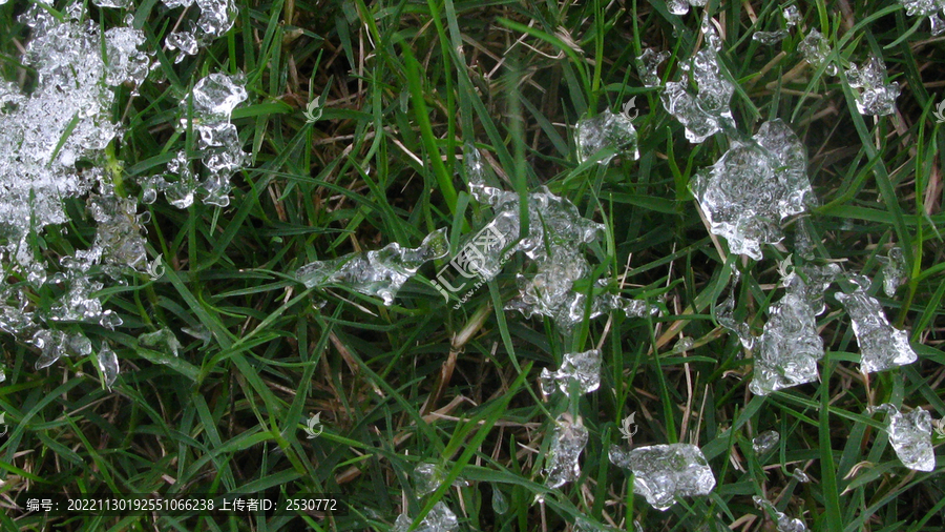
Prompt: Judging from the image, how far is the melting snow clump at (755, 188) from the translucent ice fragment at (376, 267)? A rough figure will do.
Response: roughly 4 inches

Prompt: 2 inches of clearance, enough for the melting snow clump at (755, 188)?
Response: yes

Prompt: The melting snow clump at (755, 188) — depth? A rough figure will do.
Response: roughly 14 inches

